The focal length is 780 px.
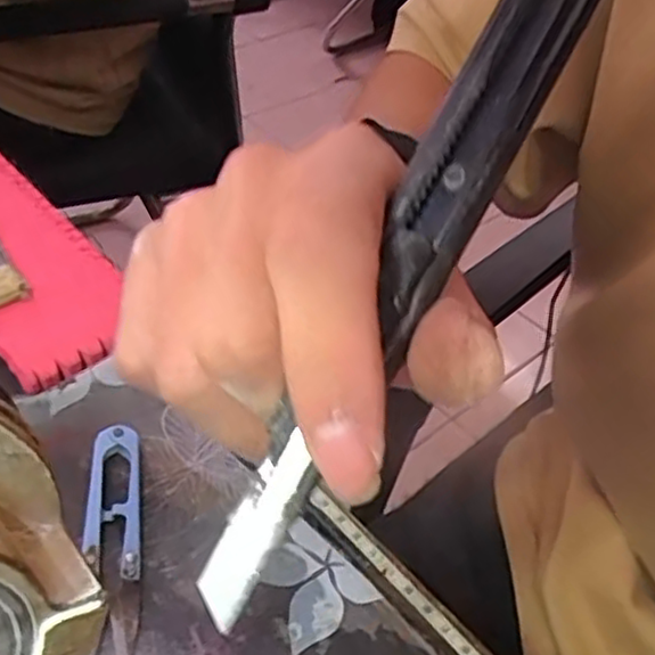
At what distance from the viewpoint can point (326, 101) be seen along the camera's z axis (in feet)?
6.165

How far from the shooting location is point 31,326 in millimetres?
366

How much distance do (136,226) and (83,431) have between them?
3.830ft

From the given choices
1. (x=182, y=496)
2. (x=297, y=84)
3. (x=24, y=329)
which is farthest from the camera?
(x=297, y=84)

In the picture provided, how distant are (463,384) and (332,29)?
1.924 meters

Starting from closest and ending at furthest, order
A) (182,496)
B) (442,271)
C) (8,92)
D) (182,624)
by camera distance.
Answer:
1. (442,271)
2. (182,624)
3. (182,496)
4. (8,92)

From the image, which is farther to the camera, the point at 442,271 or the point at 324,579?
the point at 324,579

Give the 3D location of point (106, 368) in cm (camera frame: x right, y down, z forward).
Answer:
(-10.3, 1.9, 35.8)

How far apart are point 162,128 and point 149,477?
68.6 centimetres

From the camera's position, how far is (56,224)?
423mm

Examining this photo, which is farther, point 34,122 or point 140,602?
point 34,122

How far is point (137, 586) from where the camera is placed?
0.297m

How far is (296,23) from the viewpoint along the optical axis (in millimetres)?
1904

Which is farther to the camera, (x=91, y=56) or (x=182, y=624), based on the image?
(x=91, y=56)

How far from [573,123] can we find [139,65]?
632mm

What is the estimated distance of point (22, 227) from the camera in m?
0.414

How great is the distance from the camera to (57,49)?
73.1 cm

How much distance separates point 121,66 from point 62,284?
522mm

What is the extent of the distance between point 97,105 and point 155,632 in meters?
0.679

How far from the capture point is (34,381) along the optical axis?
34.8cm

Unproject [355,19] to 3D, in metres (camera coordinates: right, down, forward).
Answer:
(0.070, -0.764, 1.924)

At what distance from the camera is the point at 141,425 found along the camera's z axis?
0.351 m

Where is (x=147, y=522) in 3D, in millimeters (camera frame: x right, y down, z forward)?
(-74, 80, 318)
